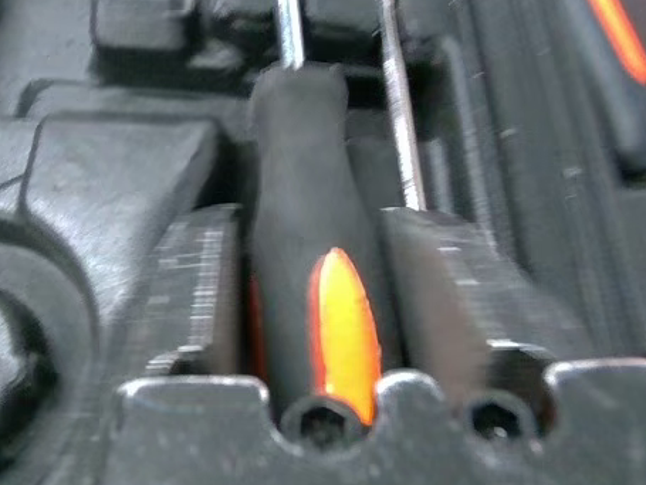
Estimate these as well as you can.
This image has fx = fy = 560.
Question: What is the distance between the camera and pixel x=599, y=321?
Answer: ~10.1 centimeters

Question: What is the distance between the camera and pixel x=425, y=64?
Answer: ~12.5 centimeters

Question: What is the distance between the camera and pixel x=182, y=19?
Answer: ~11.8 centimeters

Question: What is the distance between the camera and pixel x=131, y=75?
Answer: ~12.3 centimeters

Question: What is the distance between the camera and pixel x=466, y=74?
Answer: ~12.0 centimeters

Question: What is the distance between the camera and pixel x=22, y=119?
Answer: ~10.7 centimeters

